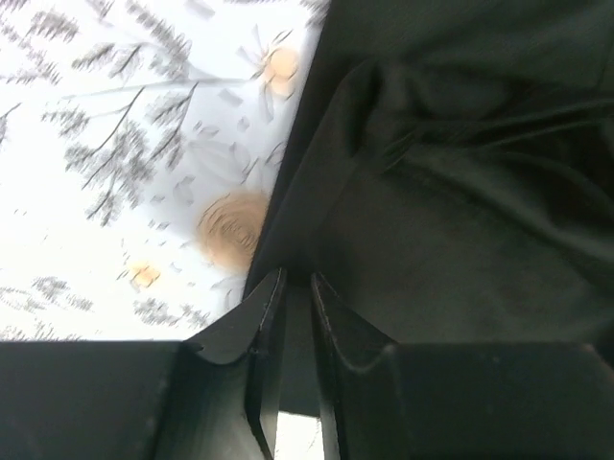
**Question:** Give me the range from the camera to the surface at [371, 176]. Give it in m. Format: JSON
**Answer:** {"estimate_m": 0.150}

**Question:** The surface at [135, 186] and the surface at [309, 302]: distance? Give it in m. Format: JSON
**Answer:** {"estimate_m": 0.090}

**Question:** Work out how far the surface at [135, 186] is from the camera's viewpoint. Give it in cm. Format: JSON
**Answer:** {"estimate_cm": 15.6}

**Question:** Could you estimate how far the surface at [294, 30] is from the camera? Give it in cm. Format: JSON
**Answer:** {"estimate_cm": 13.1}

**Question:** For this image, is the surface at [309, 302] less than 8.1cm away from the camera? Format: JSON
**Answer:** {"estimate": false}

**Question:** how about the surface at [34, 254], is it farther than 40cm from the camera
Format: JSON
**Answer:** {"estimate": false}

